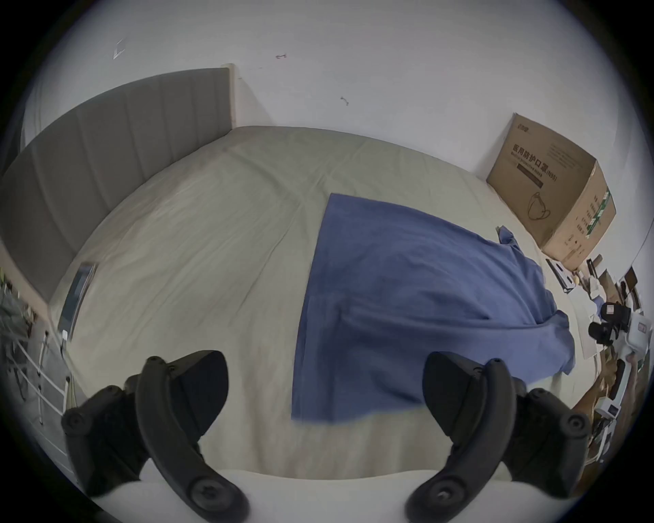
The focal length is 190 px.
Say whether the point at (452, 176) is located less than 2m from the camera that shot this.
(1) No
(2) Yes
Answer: (2)
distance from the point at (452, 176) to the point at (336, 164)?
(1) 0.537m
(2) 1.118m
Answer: (1)
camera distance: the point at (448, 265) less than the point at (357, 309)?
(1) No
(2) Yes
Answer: (1)
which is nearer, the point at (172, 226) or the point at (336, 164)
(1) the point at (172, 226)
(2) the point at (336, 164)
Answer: (1)
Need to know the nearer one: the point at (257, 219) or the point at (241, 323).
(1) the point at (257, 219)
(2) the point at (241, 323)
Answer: (2)
